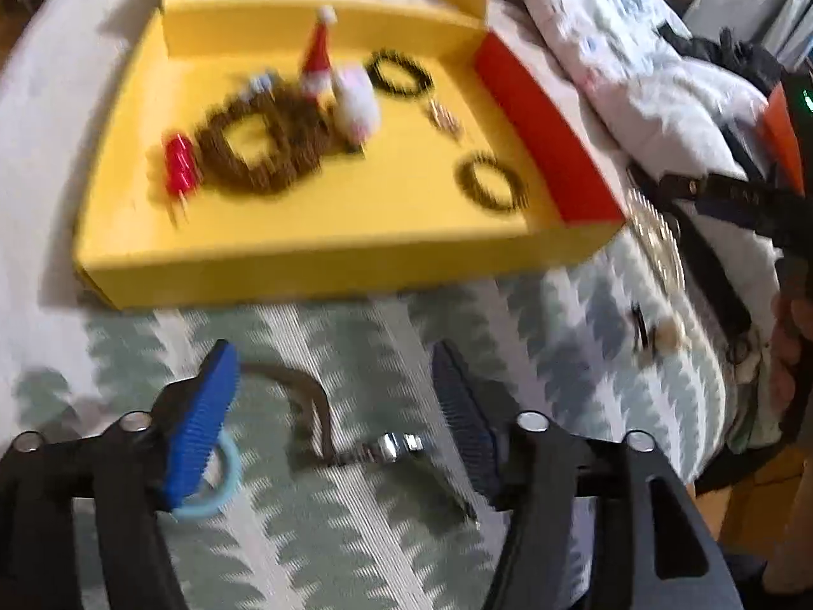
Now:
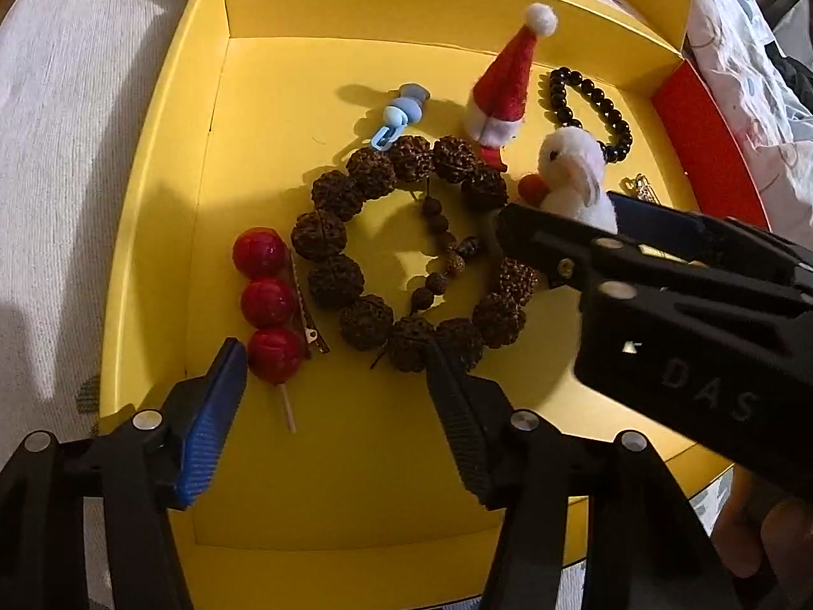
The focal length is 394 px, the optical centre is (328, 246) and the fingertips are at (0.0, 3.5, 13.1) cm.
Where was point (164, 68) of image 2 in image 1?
[124, 78]
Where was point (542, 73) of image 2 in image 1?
[368, 55]
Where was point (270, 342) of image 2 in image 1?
[179, 178]
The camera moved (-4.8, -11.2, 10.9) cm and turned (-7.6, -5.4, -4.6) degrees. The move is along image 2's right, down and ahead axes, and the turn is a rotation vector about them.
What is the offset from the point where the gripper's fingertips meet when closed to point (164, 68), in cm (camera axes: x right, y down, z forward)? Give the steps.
Match in image 1: (124, 78)
Lens distortion: too large to triangulate
Depth by eye ≈ 11.8 cm
Right of the camera ≈ -5.7 cm
Down from the camera ≈ -6.2 cm
Offset = (right, down, depth) - fingertips = (-5.7, -6.2, 11.8) - (0.0, 3.5, 13.1) = (-5.7, -9.7, -1.3) cm
Would closing now pinch that exact spot? no
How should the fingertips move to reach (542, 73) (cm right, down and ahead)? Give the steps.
Match in image 1: (368, 55)
Lens distortion: too large to triangulate
Depth by eye ≈ 20.7 cm
Right of the camera ≈ 13.7 cm
Down from the camera ≈ -11.0 cm
Offset = (right, down, depth) - fingertips = (13.7, -11.0, 20.7) - (0.0, 3.5, 13.1) = (13.7, -14.5, 7.6) cm
Would closing now pinch that exact spot? no
